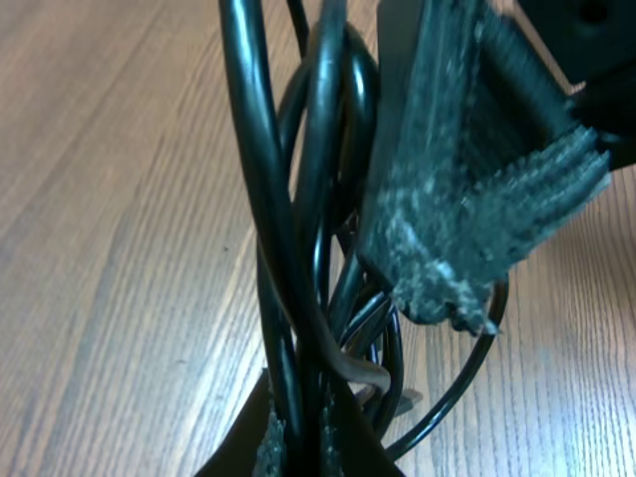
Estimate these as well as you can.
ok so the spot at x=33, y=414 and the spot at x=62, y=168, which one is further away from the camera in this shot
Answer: It's the spot at x=62, y=168.
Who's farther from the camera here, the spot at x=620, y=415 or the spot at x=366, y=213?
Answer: The spot at x=620, y=415 is the farther one.
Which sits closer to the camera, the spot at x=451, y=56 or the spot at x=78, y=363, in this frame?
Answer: The spot at x=451, y=56.
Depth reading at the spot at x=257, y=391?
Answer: 8.0 centimeters from the camera.
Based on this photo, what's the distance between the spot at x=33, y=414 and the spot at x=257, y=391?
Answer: approx 33.0 centimeters
